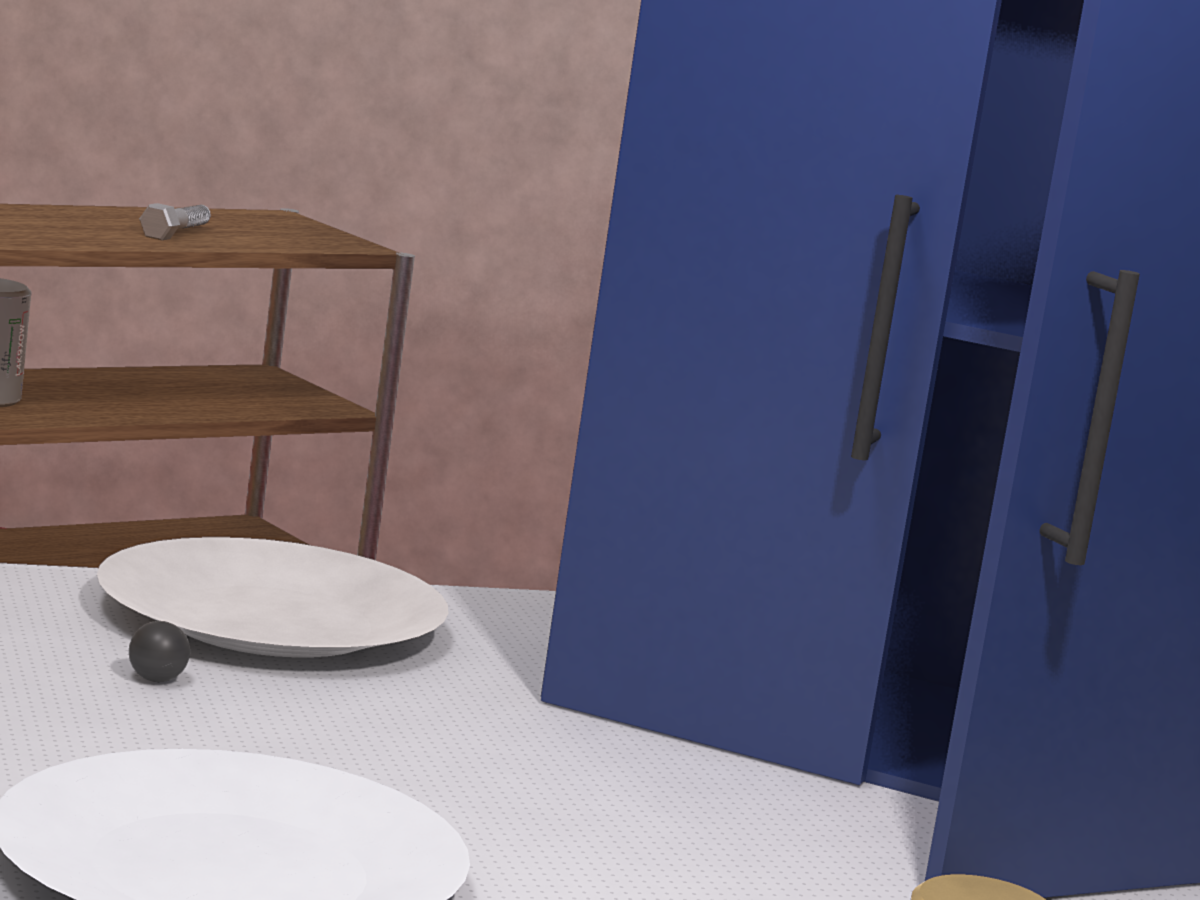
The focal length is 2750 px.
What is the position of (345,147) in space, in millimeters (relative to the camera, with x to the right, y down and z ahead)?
(-400, -476, 4324)

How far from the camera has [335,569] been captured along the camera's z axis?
80.23 inches

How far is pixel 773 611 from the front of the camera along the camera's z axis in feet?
5.85

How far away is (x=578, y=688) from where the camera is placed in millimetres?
1844

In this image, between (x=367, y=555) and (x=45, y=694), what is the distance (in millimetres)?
1029

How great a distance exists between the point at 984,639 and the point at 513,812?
0.31 m

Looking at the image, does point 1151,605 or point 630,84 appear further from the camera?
point 630,84

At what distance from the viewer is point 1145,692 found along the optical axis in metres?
1.63

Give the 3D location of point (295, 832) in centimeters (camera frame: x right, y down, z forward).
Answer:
(-17.3, 21.8, 156.5)

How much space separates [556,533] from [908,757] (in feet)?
8.55

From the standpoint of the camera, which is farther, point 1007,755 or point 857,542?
point 857,542

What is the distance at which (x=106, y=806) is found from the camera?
1.55 meters

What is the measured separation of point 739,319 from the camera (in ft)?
5.77

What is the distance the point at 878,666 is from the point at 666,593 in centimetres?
14.9

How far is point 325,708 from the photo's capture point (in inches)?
70.36

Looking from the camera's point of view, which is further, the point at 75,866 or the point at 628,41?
the point at 628,41

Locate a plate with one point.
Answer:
(272, 595)

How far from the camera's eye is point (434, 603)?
1970 millimetres
